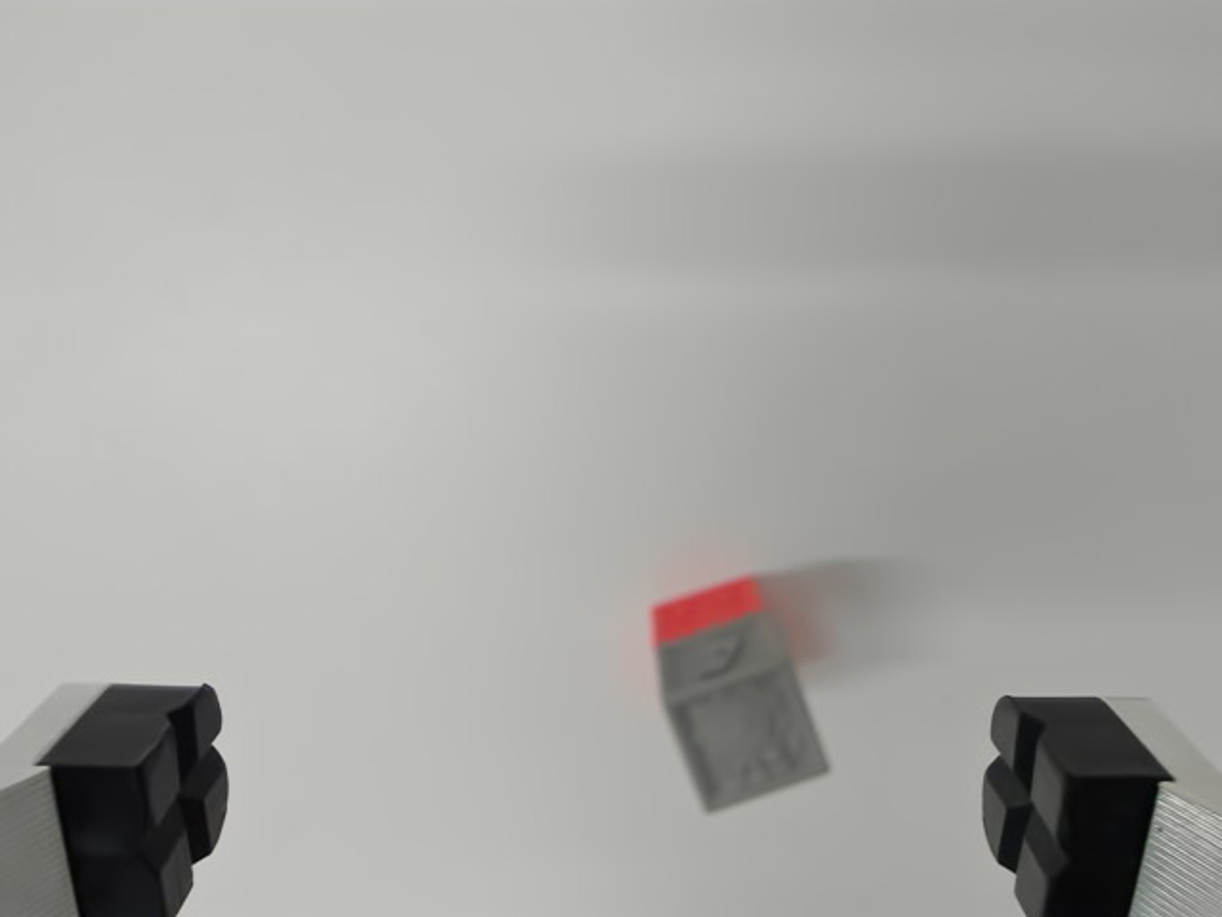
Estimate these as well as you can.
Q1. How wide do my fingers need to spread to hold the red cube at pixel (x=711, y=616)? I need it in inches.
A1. 2.0 in

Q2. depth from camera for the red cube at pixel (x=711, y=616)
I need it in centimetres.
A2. 45.6 cm, roughly.

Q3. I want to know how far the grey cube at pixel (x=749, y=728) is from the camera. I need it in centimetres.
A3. It's 38.8 cm away.

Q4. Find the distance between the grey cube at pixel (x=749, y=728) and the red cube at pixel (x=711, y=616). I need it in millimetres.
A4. It's about 76 mm.

